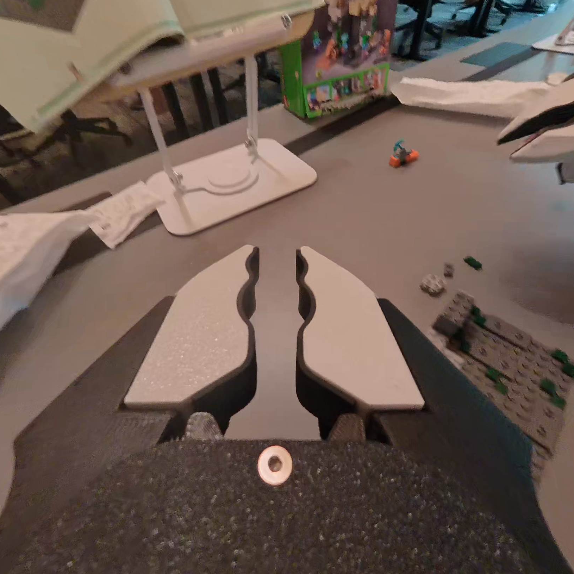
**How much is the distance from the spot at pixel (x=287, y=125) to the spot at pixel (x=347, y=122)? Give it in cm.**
Around 11.1 cm.

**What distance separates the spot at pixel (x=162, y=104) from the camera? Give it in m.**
Around 2.243 m.

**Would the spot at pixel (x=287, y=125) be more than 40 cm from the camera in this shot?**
Yep.

